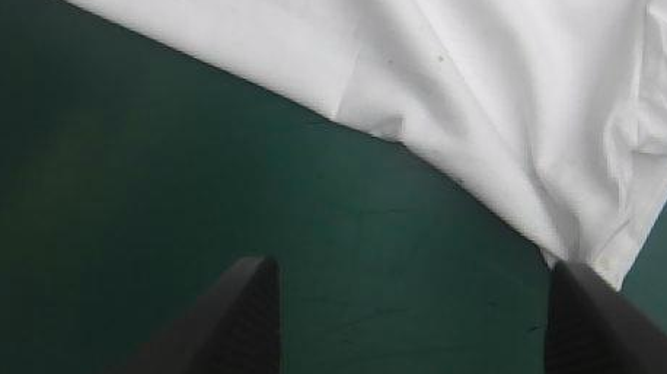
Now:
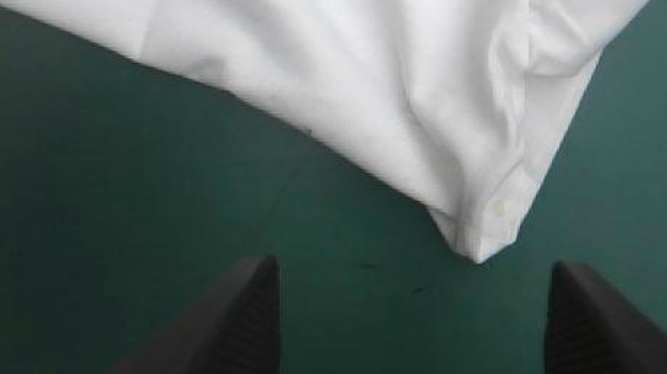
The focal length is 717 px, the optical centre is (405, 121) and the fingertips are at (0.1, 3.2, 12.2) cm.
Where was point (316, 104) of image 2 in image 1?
[468, 160]
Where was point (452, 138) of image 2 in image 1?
[570, 200]
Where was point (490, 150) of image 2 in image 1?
[603, 211]
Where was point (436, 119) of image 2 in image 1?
[558, 184]
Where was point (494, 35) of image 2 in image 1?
[609, 119]
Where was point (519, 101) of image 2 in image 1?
[628, 173]
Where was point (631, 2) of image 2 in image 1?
out of view
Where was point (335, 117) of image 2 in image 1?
[482, 172]
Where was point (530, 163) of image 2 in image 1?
[633, 227]
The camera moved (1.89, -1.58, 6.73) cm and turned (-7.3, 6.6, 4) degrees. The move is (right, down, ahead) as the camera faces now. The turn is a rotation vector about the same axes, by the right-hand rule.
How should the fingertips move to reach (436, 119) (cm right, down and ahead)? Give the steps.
In image 1: (558, 184)
Lens distortion: small
With the camera's turn undone = (558, 184) rotated by (7.3, -6.6, -4) degrees = (474, 84)
Disparity in x = 474 - 436 = 38 px
Pixels from centre = 474 - 405 = 69 px
Depth = (focal length * move right - pixels from centre * move ahead) / disparity = (717 * 1.89 - 69 * 6.73) / 38 = (1355.13 - 464.37) / 38 = 890.76 / 38 = 23.4 cm
Right of the camera = (x - centre x) * depth / focal length = (436 - 405) * 23.4 / 717 = 1.0 cm
Down from the camera = (y - centre y) * depth / focal length = (119 - 121) * 23.4 / 717 = -0.1 cm
From the fingertips = (right, down, depth) - fingertips = (1.0, -0.1, 23.4) - (0.1, 3.2, 12.2) = (0.9, -3.3, 11.2) cm
Is that point where the fingertips would close? no
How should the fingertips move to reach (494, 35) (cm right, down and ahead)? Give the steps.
In image 1: (609, 119)
Lens distortion: small
With the camera's turn undone = (609, 119) rotated by (7.3, -6.6, -4) degrees = (520, 17)
Disparity in x = 520 - 494 = 26 px
Pixels from centre = 520 - 405 = 115 px
Depth = (focal length * move right - pixels from centre * move ahead) / disparity = (717 * 1.89 - 115 * 6.73) / 26 = (1355.13 - 773.95) / 26 = 581.18 / 26 = 22.4 cm
Right of the camera = (x - centre x) * depth / focal length = (494 - 405) * 22.4 / 717 = 2.8 cm
Down from the camera = (y - centre y) * depth / focal length = (35 - 121) * 22.4 / 717 = -2.7 cm
From the fingertips = (right, down, depth) - fingertips = (2.8, -2.7, 22.4) - (0.1, 3.2, 12.2) = (2.7, -5.9, 10.2) cm
Is that point where the fingertips would close? no
